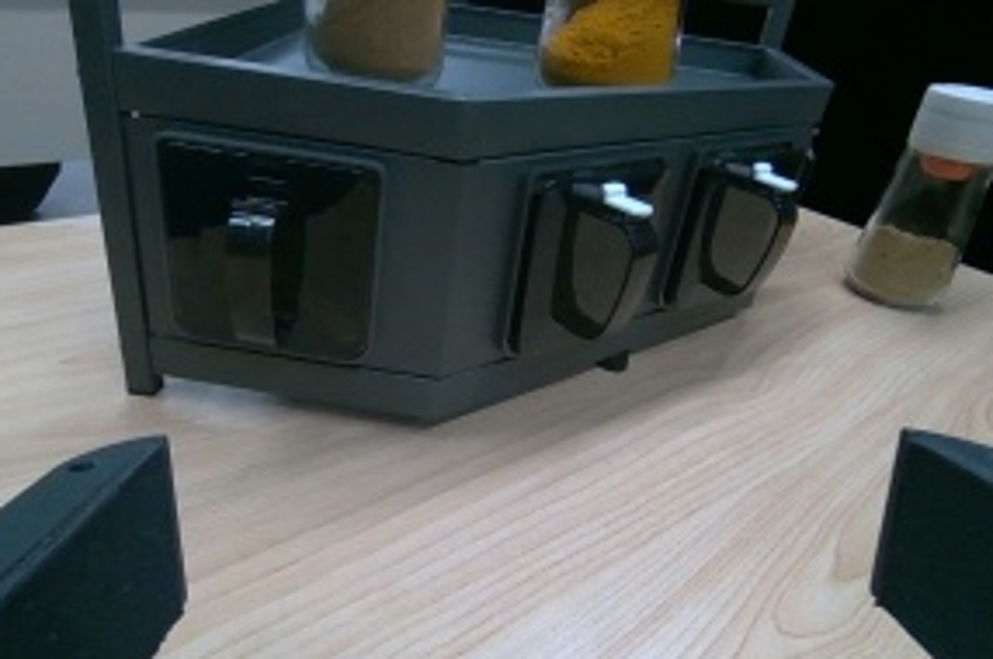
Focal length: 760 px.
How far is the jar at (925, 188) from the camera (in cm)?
53.0
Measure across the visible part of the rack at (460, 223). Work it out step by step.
Real span ≈ 35.8 cm
Edge pixels: (102, 211), (796, 211)
Span in the image = 796 − 102 = 694 px
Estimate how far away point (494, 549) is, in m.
0.314
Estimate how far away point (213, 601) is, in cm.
27.5
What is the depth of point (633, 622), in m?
0.288
